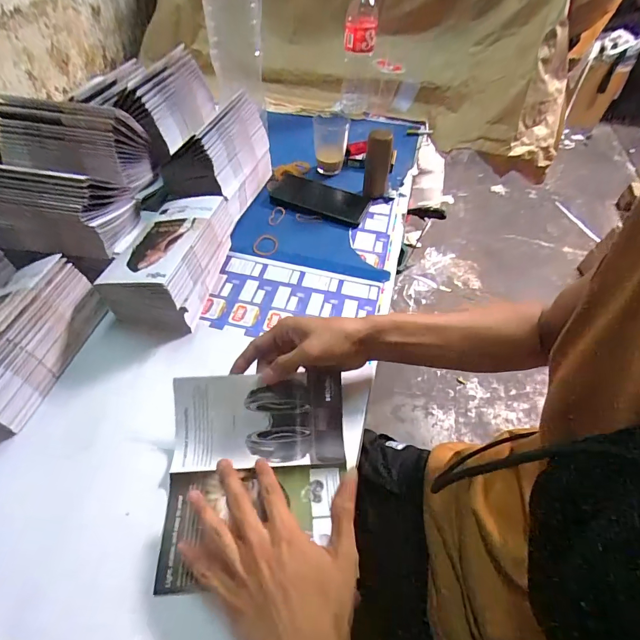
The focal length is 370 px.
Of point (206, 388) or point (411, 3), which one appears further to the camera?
point (411, 3)

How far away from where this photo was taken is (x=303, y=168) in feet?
2.40

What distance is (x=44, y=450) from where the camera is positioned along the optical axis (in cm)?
39.9

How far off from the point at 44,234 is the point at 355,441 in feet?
1.49

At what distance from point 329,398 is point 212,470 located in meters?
0.14

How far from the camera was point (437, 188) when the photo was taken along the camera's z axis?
1.75m

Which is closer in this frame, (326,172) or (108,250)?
(108,250)

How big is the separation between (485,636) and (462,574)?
2.07 inches

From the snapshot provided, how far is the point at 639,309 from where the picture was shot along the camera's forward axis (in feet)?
0.78

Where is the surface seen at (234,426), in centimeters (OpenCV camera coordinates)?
(-9.0, 11.2, 38.8)

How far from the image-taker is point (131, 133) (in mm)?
525

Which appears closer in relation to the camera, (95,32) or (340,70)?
(95,32)

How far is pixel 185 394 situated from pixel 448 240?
1.67 m

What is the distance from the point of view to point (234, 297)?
52.2 centimetres

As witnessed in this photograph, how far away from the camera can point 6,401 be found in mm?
367

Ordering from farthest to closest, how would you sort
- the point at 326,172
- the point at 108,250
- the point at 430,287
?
the point at 430,287 → the point at 326,172 → the point at 108,250

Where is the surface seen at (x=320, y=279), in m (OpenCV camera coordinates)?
(0.000, -0.059, 0.556)

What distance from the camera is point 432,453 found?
55.1 cm

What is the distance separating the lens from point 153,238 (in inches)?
18.89

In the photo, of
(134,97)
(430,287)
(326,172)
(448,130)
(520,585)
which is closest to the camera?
(520,585)

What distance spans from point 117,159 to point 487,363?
54.8 centimetres

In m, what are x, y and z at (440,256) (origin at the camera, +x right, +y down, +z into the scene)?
(0.557, -0.292, 1.742)
